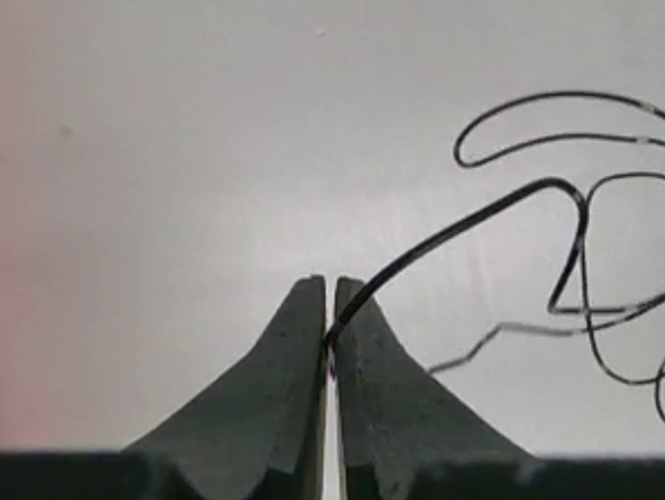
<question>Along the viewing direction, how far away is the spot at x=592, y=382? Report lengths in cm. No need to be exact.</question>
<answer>I'd estimate 46 centimeters.</answer>
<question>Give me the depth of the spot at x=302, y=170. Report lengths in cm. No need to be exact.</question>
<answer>Approximately 44 centimeters.</answer>
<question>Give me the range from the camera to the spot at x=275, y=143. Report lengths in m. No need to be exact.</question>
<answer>Close to 0.44 meters.</answer>
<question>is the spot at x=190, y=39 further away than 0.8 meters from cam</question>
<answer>No.</answer>
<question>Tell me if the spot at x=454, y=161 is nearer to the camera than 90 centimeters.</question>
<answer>Yes.</answer>
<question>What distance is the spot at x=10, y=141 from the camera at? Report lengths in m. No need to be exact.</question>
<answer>0.42 meters or so.</answer>
